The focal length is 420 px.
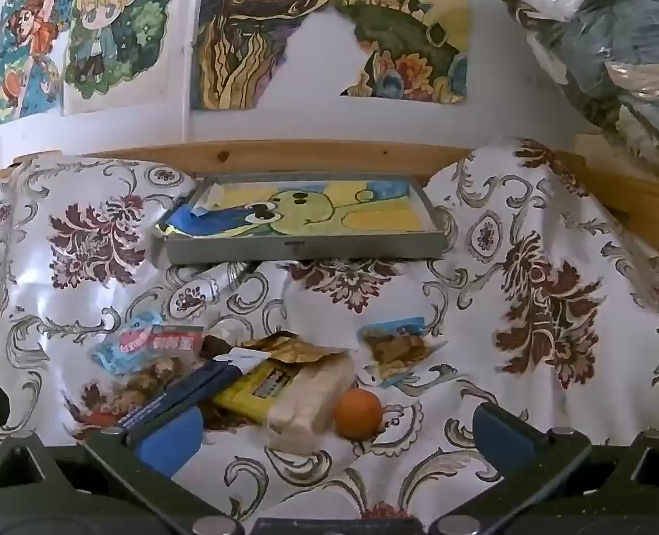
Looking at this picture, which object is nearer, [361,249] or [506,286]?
[506,286]

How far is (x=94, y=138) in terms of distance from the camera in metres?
0.762

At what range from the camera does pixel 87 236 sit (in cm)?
50.3

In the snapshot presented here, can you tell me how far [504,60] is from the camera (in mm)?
709

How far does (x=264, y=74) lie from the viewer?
73.2cm

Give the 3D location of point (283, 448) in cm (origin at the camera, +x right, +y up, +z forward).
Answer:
(-3.1, -12.1, 26.2)

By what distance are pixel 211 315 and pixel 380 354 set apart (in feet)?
0.593

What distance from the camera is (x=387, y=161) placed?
2.329 feet

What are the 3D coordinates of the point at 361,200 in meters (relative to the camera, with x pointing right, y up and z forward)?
(0.051, 0.110, 0.682)

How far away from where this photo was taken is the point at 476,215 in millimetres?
539

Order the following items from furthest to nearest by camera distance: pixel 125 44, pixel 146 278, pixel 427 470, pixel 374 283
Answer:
pixel 125 44 → pixel 146 278 → pixel 374 283 → pixel 427 470

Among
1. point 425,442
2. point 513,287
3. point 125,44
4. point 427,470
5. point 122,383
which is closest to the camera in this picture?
point 427,470

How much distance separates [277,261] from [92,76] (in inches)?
25.11

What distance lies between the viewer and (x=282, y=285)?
1.548ft

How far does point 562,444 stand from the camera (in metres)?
0.075

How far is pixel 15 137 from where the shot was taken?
0.754 metres

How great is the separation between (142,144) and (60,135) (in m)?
0.223

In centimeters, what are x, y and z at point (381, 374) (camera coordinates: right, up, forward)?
(4.8, -9.9, 37.8)

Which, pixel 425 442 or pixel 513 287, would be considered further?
pixel 513 287

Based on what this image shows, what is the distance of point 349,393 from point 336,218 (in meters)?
0.365

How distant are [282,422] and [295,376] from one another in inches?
2.58

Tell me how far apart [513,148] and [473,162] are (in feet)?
0.224

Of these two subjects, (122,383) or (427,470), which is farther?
(122,383)
